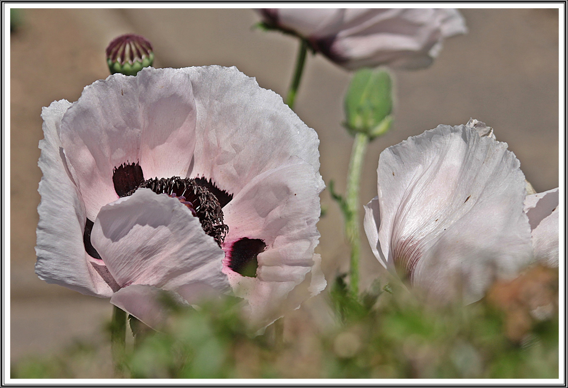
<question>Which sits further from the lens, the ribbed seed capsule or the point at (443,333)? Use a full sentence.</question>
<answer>Comparing the point at (443,333) with the ribbed seed capsule, the object at greater depth is the ribbed seed capsule.</answer>
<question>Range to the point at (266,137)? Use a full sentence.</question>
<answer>Measured from the camera, the point at (266,137) is 34.4 cm away.</answer>
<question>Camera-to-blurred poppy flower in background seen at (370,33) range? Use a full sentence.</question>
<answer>The camera is separated from the blurred poppy flower in background seen at (370,33) by 41.1 cm.</answer>
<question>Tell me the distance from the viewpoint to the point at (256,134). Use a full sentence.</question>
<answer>The image puts the point at (256,134) at a depth of 34.5 cm.</answer>
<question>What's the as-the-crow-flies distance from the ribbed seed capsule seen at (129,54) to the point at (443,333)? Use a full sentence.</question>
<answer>The straight-line distance between the ribbed seed capsule seen at (129,54) and the point at (443,333) is 24.6 cm.</answer>
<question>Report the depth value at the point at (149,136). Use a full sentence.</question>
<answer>The z-distance from the camera to the point at (149,136) is 35.7 cm.</answer>
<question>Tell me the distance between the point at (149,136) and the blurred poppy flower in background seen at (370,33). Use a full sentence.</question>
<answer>In the real scene, the point at (149,136) and the blurred poppy flower in background seen at (370,33) are separated by 12.0 cm, point to point.</answer>
